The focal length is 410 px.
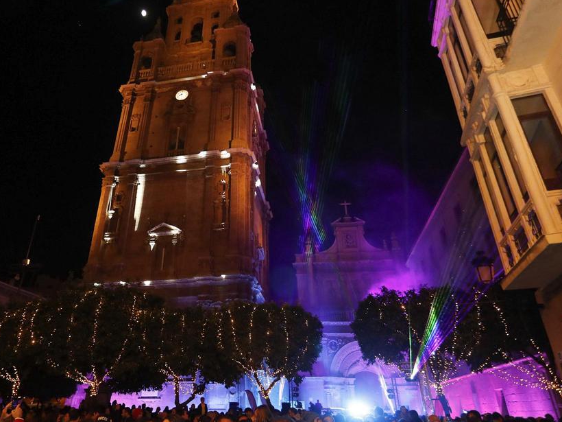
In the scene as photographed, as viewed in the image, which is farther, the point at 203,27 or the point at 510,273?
the point at 203,27

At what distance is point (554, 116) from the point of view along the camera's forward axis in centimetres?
964

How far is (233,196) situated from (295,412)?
79.1 ft

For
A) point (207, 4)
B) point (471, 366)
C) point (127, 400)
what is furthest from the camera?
point (207, 4)

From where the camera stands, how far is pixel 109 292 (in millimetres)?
21442

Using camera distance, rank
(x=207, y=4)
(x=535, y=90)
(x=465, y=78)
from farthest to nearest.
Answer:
(x=207, y=4) > (x=465, y=78) > (x=535, y=90)

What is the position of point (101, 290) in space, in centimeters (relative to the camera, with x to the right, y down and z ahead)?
(-981, 432, 2142)

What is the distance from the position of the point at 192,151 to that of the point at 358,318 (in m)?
21.7

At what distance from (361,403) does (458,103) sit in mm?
27904

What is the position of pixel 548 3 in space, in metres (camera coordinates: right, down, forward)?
(5.53, -4.34, 9.17)

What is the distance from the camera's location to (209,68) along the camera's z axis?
4232cm

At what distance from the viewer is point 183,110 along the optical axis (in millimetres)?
40118

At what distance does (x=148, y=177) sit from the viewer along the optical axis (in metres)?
37.3

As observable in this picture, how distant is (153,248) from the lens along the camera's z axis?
34.3 meters

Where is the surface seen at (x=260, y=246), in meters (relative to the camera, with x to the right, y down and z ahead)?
(-2.12, 3.45, 40.12)

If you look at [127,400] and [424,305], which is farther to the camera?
[127,400]

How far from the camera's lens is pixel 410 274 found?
42003 mm

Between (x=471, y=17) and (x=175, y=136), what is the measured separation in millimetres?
32386

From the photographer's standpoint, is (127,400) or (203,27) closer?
(127,400)

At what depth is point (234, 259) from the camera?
32.5m

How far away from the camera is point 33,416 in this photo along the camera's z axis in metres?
10.8

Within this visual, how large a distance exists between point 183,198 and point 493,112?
2914cm

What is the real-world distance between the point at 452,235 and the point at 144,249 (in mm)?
23980
